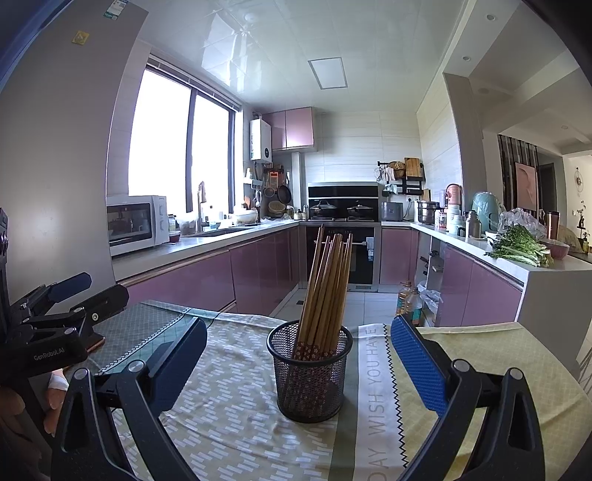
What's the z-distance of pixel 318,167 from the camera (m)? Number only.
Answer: 2.84
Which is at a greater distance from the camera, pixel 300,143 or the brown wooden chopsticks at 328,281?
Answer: pixel 300,143
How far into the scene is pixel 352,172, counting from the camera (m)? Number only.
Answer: 2.73
